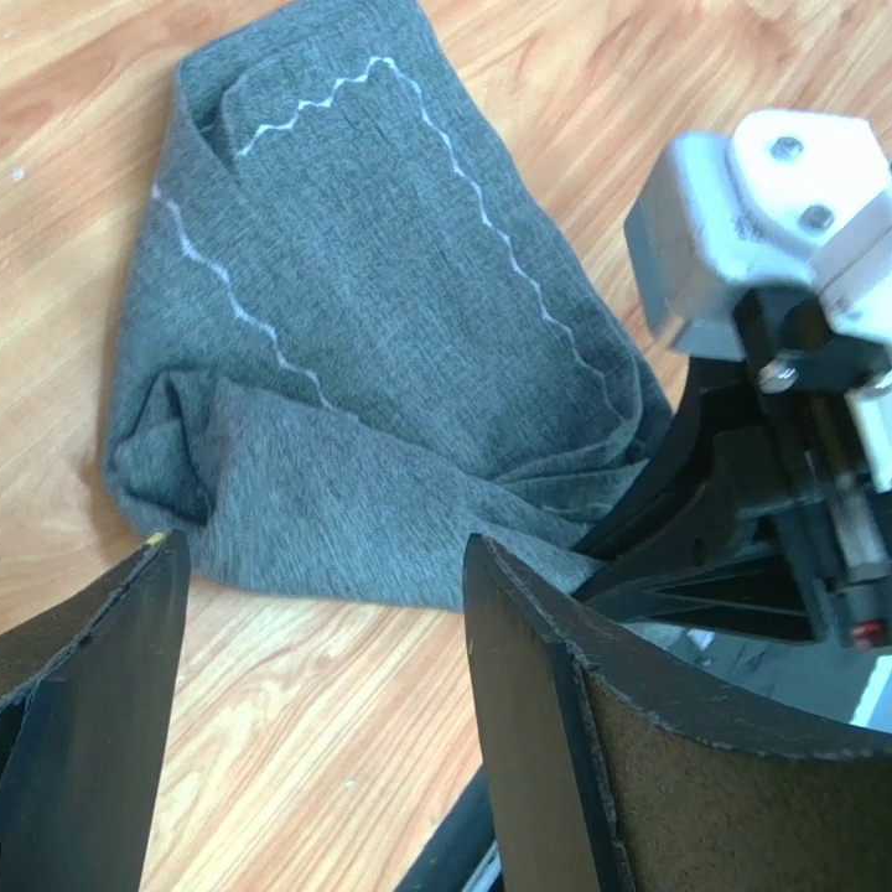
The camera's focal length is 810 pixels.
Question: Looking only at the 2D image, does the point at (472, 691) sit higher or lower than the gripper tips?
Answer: lower

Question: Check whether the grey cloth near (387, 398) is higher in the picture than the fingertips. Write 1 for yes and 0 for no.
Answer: 1

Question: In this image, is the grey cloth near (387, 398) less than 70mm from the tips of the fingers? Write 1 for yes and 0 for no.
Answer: 0

